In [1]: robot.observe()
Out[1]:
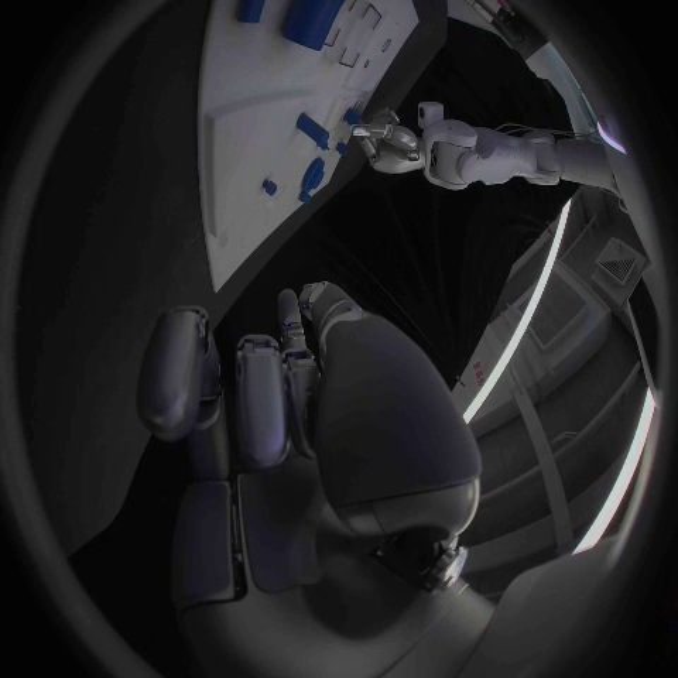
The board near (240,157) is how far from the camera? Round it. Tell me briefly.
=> That's 0.12m.
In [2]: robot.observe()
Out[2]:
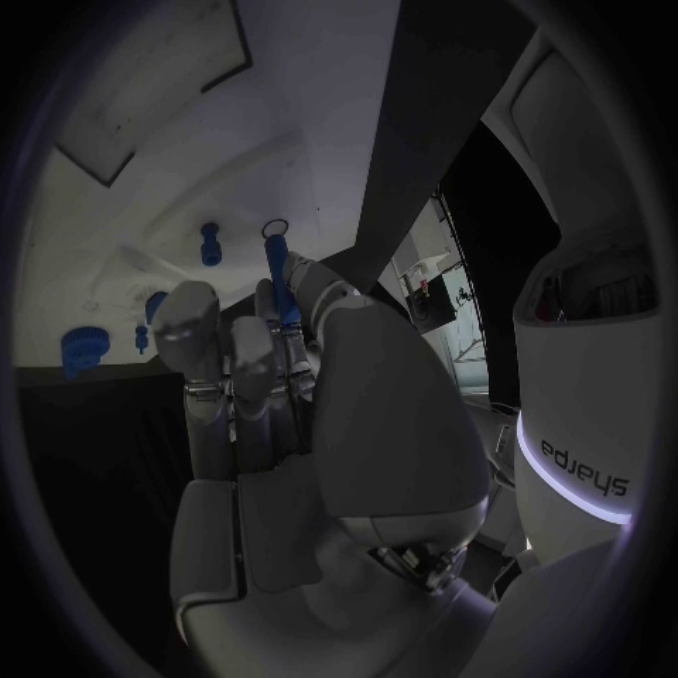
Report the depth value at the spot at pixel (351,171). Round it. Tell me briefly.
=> Estimated at 0.12m.
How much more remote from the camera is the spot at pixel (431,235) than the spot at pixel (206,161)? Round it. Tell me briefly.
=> Around 1.44m, I think.
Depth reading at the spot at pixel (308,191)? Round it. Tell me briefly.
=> Roughly 0.12m from the viewpoint.
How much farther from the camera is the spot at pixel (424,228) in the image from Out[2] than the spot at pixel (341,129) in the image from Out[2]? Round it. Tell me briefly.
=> About 1.40m.
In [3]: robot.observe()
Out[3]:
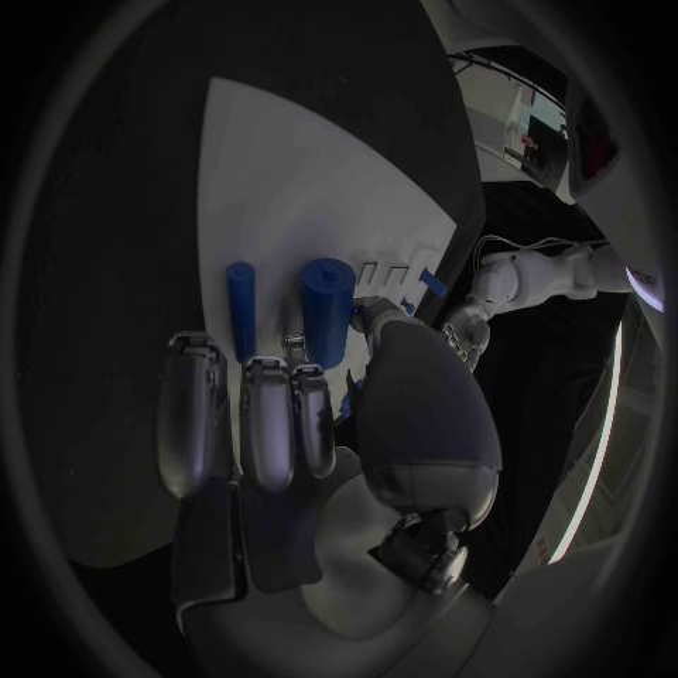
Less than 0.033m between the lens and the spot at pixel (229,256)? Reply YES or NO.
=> NO
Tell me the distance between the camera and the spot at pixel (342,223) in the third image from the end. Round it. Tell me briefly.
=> Depth: 0.76m.
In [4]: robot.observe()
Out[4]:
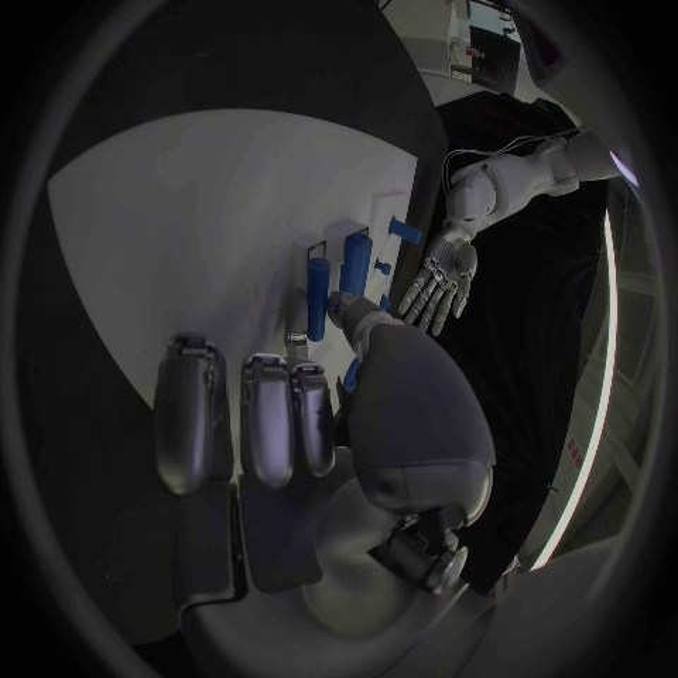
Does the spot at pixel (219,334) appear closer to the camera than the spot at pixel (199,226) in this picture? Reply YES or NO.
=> NO
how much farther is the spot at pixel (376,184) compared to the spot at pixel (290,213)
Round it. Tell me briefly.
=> 0.07m behind.
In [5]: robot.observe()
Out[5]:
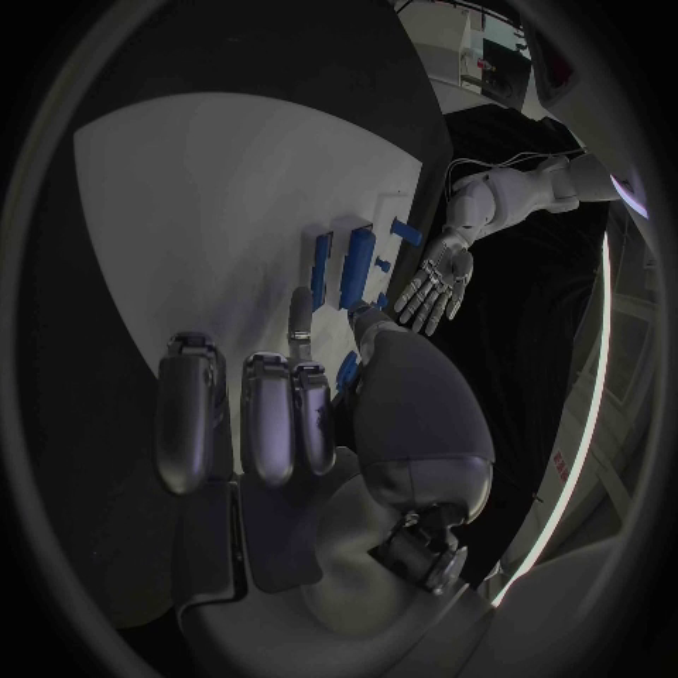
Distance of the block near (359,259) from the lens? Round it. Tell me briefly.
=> Around 0.17m.
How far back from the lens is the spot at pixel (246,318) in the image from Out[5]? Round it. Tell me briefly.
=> It's 0.12m away.
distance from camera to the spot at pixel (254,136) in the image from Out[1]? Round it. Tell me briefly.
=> About 0.11m.
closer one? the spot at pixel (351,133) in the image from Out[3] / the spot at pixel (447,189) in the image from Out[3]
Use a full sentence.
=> The spot at pixel (351,133) in the image from Out[3] sits closer.
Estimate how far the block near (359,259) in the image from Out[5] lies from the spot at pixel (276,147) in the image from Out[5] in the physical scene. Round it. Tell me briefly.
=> Close to 0.11m.
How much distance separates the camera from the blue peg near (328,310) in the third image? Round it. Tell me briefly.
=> Close to 0.11m.
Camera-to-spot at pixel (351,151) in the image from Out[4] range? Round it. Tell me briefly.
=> It's 0.13m away.
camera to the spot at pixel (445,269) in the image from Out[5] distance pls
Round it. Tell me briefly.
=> That's 0.35m.
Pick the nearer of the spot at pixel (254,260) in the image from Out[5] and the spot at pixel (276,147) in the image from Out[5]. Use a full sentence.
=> The spot at pixel (276,147) in the image from Out[5] is closer to the camera.
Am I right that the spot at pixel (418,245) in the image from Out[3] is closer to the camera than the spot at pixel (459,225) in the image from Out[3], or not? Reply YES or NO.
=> YES
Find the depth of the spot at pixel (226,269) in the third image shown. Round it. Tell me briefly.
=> Depth: 0.08m.
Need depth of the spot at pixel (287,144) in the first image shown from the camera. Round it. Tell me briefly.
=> Roughly 0.17m from the viewpoint.
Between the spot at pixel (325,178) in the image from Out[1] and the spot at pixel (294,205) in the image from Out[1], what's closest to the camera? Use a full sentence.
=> The spot at pixel (294,205) in the image from Out[1] is closer to the camera.
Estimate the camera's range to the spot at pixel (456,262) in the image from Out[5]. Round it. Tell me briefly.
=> Around 0.32m.
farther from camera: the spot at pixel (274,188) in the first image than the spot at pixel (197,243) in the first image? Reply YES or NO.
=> YES
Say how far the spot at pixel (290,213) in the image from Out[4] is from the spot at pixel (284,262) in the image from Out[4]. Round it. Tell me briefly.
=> Close to 0.03m.
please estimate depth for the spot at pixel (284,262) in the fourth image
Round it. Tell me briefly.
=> Roughly 0.12m from the viewpoint.
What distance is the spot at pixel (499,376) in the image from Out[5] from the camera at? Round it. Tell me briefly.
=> Close to 0.67m.
